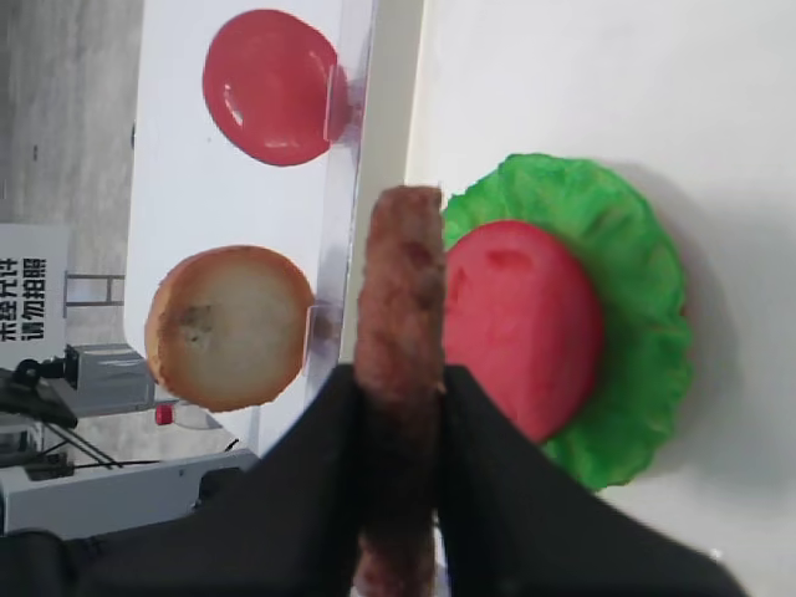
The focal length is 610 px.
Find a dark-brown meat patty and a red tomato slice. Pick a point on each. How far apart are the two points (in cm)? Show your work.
Dark-brown meat patty: pixel (401, 297), depth ≈ 10.1 cm
Red tomato slice: pixel (522, 325), depth ≈ 21.0 cm
Gap in the image plane ≈ 4.4 cm
Depth gap = 21.0 − 10.1 = 10.9 cm
Distance = √(gap in the image plane² + depth gap²) = √(4.4² + 10.9²) = 11.8 cm
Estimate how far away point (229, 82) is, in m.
0.309
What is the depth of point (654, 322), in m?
0.185
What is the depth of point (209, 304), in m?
0.333
